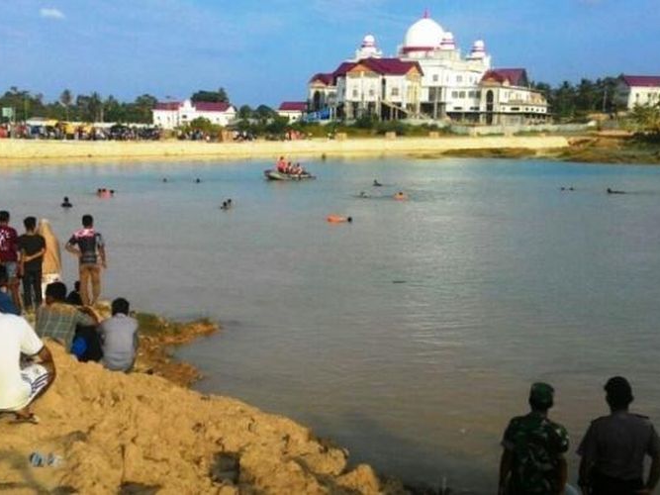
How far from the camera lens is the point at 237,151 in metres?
79.6

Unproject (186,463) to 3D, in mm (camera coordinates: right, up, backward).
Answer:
(-1066, -1607, -6223)

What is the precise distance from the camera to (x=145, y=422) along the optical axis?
6743mm

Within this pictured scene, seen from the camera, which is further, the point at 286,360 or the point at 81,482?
the point at 286,360

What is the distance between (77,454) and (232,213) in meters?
28.1

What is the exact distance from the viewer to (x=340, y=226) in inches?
1145

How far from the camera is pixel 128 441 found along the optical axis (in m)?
6.34

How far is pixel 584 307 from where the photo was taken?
1564 centimetres

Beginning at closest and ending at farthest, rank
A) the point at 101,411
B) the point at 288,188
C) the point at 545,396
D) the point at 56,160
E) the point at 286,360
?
the point at 545,396
the point at 101,411
the point at 286,360
the point at 288,188
the point at 56,160

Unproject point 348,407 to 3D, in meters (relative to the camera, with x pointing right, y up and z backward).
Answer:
(0.22, -1.88, -9.86)

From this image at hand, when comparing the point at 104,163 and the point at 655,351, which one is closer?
the point at 655,351

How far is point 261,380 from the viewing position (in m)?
10.9

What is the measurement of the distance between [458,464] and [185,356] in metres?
5.05

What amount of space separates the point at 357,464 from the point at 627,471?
10.3 feet

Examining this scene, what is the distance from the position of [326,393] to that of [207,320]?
13.7 feet

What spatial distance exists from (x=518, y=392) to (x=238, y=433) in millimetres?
4662

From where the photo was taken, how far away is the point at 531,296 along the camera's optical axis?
54.5 feet

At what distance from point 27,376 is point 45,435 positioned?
51 cm

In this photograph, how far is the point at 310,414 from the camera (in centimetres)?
963

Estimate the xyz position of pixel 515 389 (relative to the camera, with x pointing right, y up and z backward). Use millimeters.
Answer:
(2336, -1793, -10569)

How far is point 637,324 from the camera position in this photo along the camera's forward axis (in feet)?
46.7

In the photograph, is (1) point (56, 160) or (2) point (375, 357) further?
(1) point (56, 160)

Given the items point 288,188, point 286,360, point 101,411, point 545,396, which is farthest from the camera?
point 288,188
